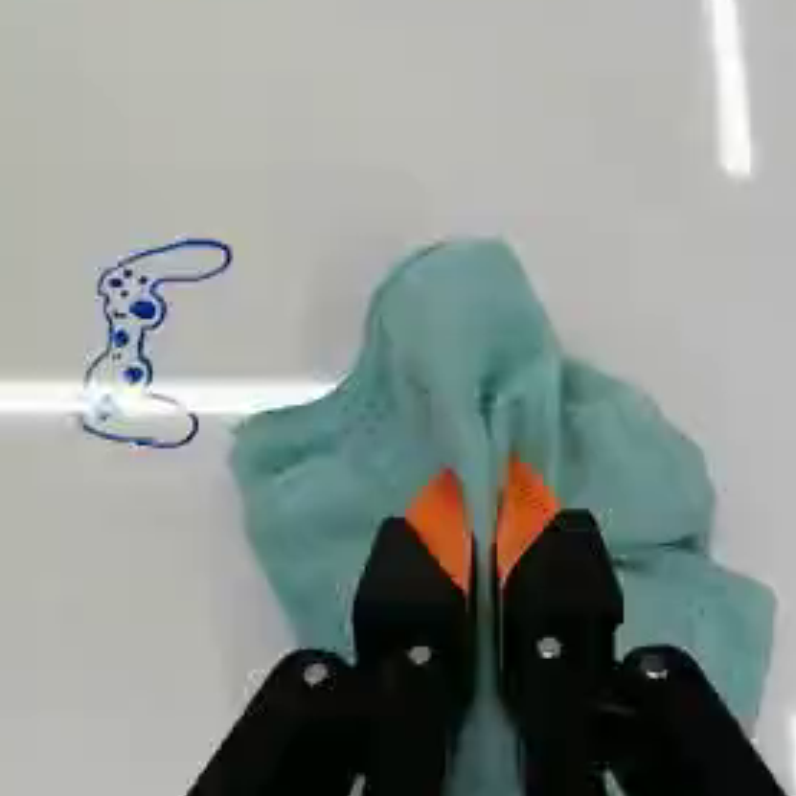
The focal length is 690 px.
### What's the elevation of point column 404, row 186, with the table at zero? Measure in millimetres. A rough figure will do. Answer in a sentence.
Relative to the table, the height of point column 404, row 186 is 0 millimeters.

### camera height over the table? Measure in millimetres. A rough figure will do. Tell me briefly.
The camera is 279 millimeters above the table.

